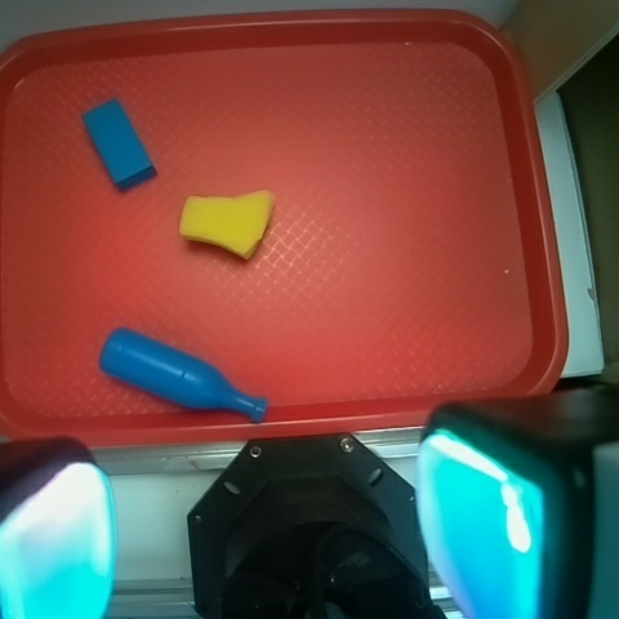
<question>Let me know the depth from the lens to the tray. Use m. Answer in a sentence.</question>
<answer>Relative to the camera, the tray sits at a depth of 0.295 m.</answer>
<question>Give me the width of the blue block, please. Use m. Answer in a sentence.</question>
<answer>The width of the blue block is 0.029 m.</answer>
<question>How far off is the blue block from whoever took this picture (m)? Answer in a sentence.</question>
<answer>The blue block sits 0.289 m from the camera.</answer>
